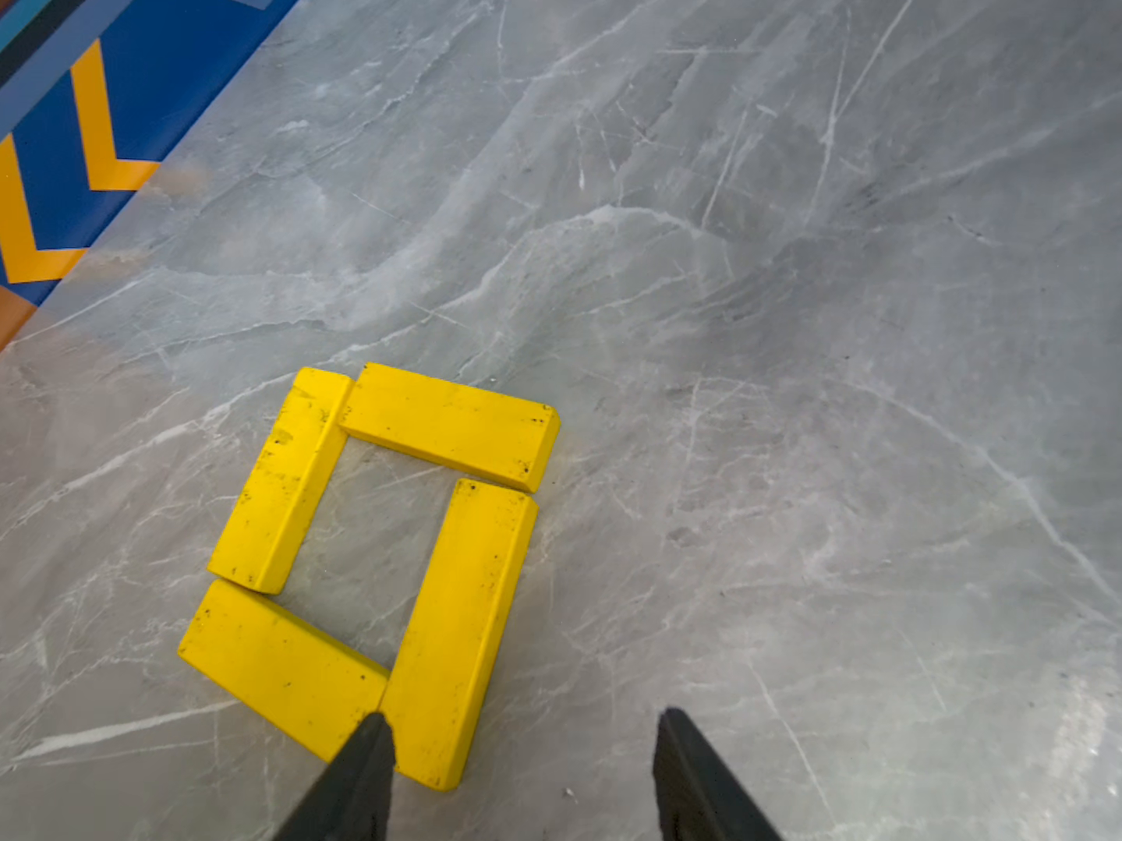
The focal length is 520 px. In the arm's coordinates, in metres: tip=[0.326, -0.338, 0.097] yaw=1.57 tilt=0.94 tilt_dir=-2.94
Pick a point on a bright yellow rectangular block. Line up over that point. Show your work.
Bright yellow rectangular block: pixel (270, 520)
Spot straight below the gripper: (597, 724)
Gap right in the image ≈ -0.127 m
Gap up in the image ≈ 0.069 m
Image right, in the arm's axes = (cos(yaw), sin(yaw)) = (cos(1.57), sin(1.57)) = (0.001, 1.000)
Image up, in the arm's axes = (-sin(yaw), cos(yaw)) = (-1.000, 0.001)
Move = gap right · image right + gap up · image up = -0.127 · (0.001, 1.000) + 0.069 · (-1.000, 0.001) = (-0.069, -0.127) m
Goal = tip + move = (0.326, -0.338) + (-0.069, -0.127) = (0.257, -0.465) m
Distance to move = √((-0.069)² + (-0.127)²) = 0.145 m
Lined up to begin with (within 0.02 m)? 0.145 ≥ 0.02, so no
